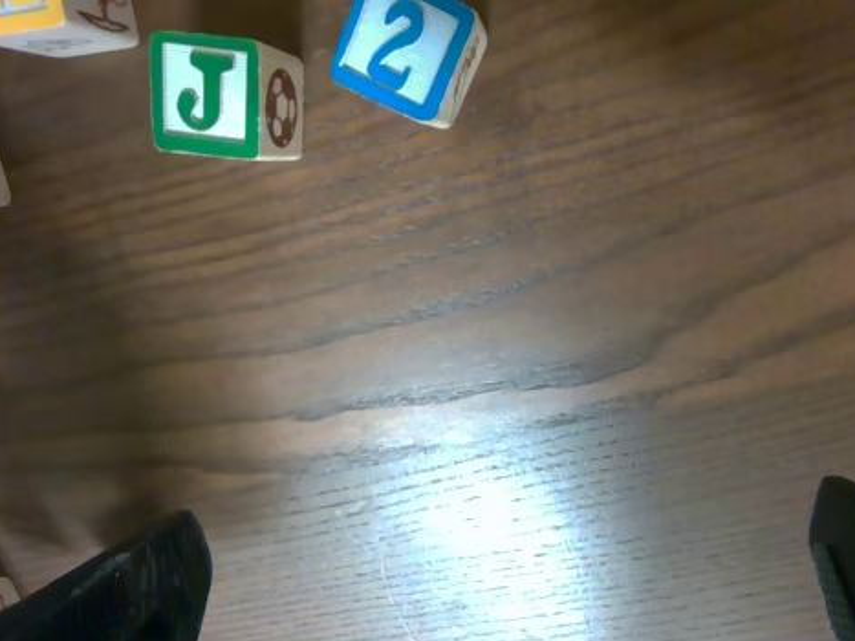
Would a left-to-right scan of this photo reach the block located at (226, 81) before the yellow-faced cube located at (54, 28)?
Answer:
no
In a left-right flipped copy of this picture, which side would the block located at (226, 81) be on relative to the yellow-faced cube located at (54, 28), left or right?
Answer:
left
